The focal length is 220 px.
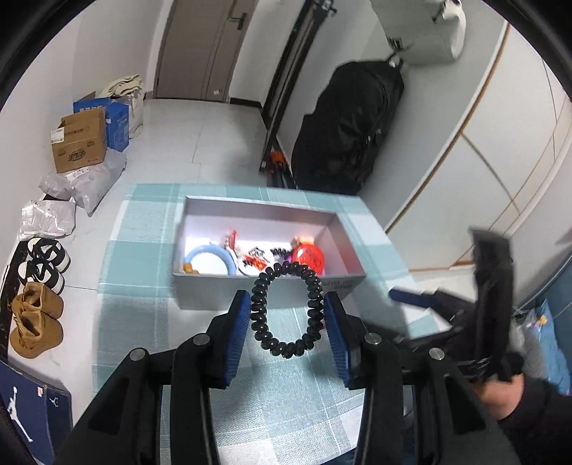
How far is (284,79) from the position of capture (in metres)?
1.545

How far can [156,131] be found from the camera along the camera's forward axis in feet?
3.993

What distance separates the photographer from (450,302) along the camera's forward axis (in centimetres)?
18.0

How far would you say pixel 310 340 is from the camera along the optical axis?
110mm

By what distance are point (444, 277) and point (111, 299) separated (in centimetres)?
155.7

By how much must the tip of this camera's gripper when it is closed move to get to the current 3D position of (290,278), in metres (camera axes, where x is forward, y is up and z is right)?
(0.053, 0.006, 0.005)

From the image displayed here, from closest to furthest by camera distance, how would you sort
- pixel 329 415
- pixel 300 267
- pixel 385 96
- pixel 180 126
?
pixel 300 267
pixel 329 415
pixel 385 96
pixel 180 126

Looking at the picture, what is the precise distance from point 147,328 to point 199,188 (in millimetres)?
227

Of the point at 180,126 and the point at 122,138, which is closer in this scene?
the point at 122,138

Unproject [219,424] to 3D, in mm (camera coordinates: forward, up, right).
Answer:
(132, -151, -55)

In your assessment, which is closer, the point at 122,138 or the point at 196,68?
the point at 122,138

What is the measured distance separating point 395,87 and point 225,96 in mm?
2167

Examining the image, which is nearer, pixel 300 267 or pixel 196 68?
pixel 300 267

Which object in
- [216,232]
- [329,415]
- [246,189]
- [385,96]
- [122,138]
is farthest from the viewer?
[122,138]

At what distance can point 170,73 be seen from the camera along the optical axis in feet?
5.052

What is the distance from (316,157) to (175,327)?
0.539 metres

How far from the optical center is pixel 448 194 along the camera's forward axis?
0.487 m

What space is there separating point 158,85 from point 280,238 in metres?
2.518

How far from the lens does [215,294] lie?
180 millimetres

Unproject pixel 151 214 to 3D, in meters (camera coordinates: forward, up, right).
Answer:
(0.253, 0.039, -0.178)

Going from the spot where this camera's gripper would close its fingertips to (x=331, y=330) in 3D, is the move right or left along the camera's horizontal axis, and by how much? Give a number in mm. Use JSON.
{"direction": "right", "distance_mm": 22}

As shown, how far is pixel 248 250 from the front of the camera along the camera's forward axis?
0.267 m

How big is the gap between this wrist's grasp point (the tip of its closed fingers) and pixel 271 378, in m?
0.101

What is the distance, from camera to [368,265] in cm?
32.1

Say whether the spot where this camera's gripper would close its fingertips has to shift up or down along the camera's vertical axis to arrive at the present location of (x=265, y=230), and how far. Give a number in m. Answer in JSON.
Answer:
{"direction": "up", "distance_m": 0.051}

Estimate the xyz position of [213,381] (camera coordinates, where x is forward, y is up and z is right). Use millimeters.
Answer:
(63, -48, -25)

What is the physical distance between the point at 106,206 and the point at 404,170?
3.602ft
